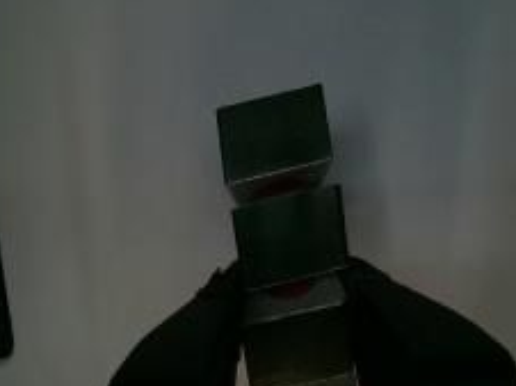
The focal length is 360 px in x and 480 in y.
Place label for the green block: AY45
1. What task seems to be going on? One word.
Stacking
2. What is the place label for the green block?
AY45
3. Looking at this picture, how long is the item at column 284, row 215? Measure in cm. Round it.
3
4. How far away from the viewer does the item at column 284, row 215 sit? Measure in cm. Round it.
11
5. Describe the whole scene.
In a dimly lit view, three dark green box-like blocks sit in a row or stack, with red round marks on their paler sides. Two black gripper fingers reach in from the bottom around the nearest block. The background is a plain pale surface, with part of a dark object at the left edge.
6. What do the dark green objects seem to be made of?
Possibly painted wood or cardboard
